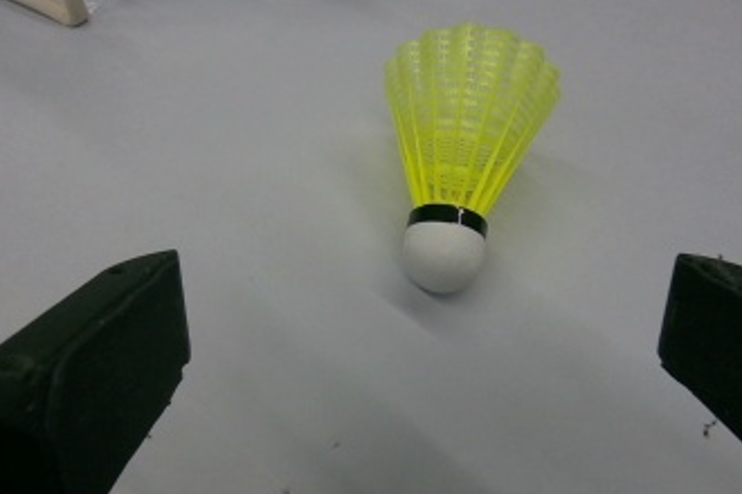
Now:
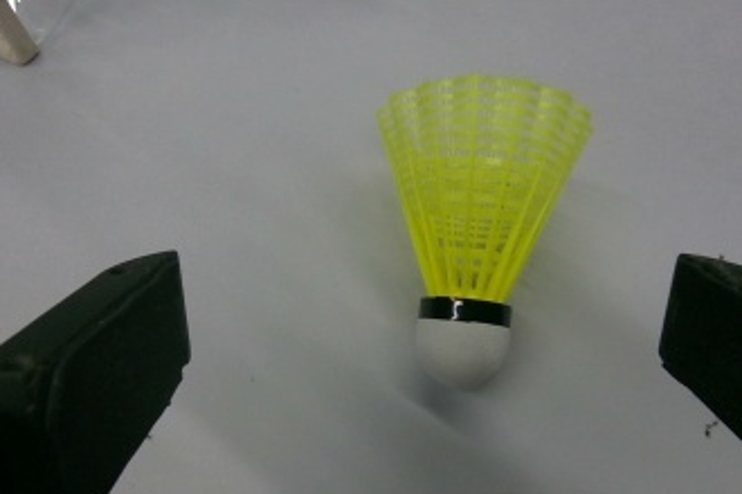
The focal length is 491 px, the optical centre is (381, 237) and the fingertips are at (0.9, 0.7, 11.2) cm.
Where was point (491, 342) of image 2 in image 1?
[468, 242]
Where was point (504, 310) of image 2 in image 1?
[481, 220]
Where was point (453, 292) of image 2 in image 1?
[438, 201]
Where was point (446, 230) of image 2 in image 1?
[436, 150]
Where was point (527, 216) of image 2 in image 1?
[503, 146]
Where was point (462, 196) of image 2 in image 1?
[451, 122]
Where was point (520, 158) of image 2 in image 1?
[500, 94]
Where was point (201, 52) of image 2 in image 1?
[230, 33]
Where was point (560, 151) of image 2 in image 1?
[533, 97]
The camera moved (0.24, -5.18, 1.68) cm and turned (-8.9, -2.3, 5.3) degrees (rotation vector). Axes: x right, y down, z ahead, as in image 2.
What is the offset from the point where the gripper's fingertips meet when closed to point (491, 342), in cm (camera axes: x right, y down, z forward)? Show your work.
Same point in image 1: (468, 242)
Lens distortion: small
With the camera's turn undone = (468, 242) rotated by (8.9, 2.3, -5.3) degrees = (486, 156)
Disparity in y = 156 - 342 = -186 px
Pixels from centre = 156 - 237 = -81 px
Depth = (focal length * move down - pixels from centre * move ahead) / disparity = (491 * (-5.18) - (-81) * 1.68) / (-186) = (-2543.38 - (-136.08)) / (-186) = -2407.3 / (-186) = 12.9 cm
Right of the camera = (x - centre x) * depth / focal length = (491 - 381) * 12.9 / 491 = 2.9 cm
Down from the camera = (y - centre y) * depth / focal length = (342 - 237) * 12.9 / 491 = 2.8 cm
Offset = (right, down, depth) - fingertips = (2.9, 2.8, 12.9) - (0.9, 0.7, 11.2) = (2.0, 2.1, 1.7) cm
Between the fingers? no
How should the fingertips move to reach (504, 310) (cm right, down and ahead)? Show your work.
Same point in image 1: (481, 220)
Lens distortion: small
With the camera's turn undone = (481, 220) rotated by (8.9, 2.3, -5.3) degrees = (498, 132)
Disparity in y = 132 - 310 = -178 px
Pixels from centre = 132 - 237 = -105 px
Depth = (focal length * move down - pixels from centre * move ahead) / disparity = (491 * (-5.18) - (-105) * 1.68) / (-178) = (-2543.38 - (-176.4)) / (-178) = -2366.98 / (-178) = 13.3 cm
Right of the camera = (x - centre x) * depth / focal length = (504 - 381) * 13.3 / 491 = 3.3 cm
Down from the camera = (y - centre y) * depth / focal length = (310 - 237) * 13.3 / 491 = 2.0 cm
Offset = (right, down, depth) - fingertips = (3.3, 2.0, 13.3) - (0.9, 0.7, 11.2) = (2.4, 1.3, 2.1) cm
Between the fingers? no
